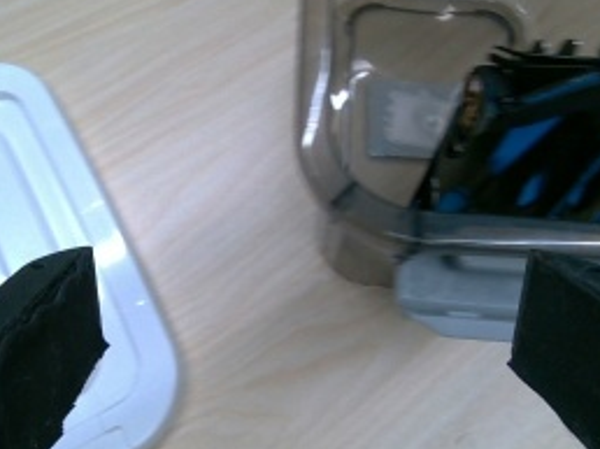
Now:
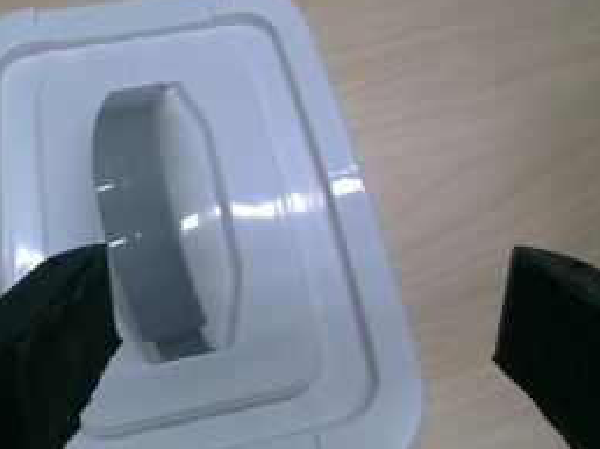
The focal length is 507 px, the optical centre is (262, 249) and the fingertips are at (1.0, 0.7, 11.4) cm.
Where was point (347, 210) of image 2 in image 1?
[99, 239]
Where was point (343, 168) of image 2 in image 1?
[91, 205]
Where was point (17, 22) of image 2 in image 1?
out of view
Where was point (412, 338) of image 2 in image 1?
[164, 322]
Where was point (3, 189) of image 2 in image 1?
out of view
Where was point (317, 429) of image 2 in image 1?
[102, 412]
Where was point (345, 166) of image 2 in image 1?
[92, 203]
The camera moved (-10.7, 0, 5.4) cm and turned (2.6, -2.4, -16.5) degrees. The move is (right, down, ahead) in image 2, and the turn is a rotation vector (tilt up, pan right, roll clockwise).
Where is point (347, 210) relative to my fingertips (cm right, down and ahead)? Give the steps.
In image 1: (99, 239)
Lens distortion: small
With the camera's turn undone = (99, 239) rotated by (-2.6, 2.4, 16.5) degrees = (128, 219)
Disparity in x = 128 − 347 = -219 px
Pixels from centre = 128 − 262 = -134 px
Depth = (focal length × move right − pixels from centre × move ahead) ÷ disparity = (507 × (-10.7) − (-134) × 5.4) ÷ (-219) = (-5424.9 − (-723.6)) ÷ (-219) = -4701.3 ÷ (-219) = 21.5 cm
Right of the camera = (x − centre x) × depth ÷ focal length = (347 − 262) × 21.5 ÷ 507 = 3.6 cm
Down from the camera = (y − centre y) × depth ÷ focal length = (210 − 249) × 21.5 ÷ 507 = -1.7 cm
From the fingertips = (right, down, depth) − fingertips = (3.6, -1.7, 21.5) − (1.0, 0.7, 11.4) = (2.6, -2.4, 10.1) cm
Between the fingers? no
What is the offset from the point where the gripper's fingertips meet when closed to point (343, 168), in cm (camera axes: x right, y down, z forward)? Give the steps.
In image 1: (91, 205)
Lens distortion: small
With the camera's turn undone = (91, 205) rotated by (-2.6, 2.4, 16.5) degrees = (131, 185)
Disparity in x = 131 − 343 = -212 px
Pixels from centre = 131 − 262 = -131 px
Depth = (focal length × move right − pixels from centre × move ahead) ÷ disparity = (507 × (-10.7) − (-131) × 5.4) ÷ (-212) = (-5424.9 − (-707.4)) ÷ (-212) = -4717.5 ÷ (-212) = 22.3 cm
Right of the camera = (x − centre x) × depth ÷ focal length = (343 − 262) × 22.3 ÷ 507 = 3.6 cm
Down from the camera = (y − centre y) × depth ÷ focal length = (168 − 249) × 22.3 ÷ 507 = -3.6 cm
From the fingertips = (right, down, depth) − fingertips = (3.6, -3.6, 22.3) − (1.0, 0.7, 11.4) = (2.6, -4.3, 10.9) cm
Between the fingers? no
